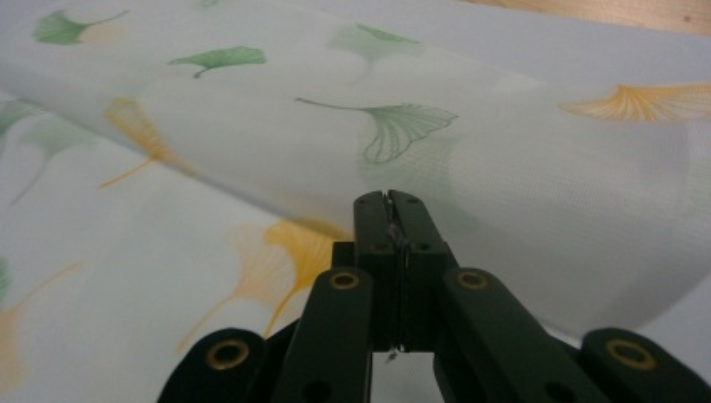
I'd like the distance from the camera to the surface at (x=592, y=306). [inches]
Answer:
It's roughly 5.0 inches from the lens.
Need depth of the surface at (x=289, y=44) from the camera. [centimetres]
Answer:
It's about 23.2 centimetres away.
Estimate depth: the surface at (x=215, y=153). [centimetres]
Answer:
The depth is 19.5 centimetres.
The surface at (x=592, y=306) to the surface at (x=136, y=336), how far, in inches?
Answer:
Around 6.8 inches.
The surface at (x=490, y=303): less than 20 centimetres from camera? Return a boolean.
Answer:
True
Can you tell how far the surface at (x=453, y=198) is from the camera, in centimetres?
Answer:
16.2 centimetres or so.
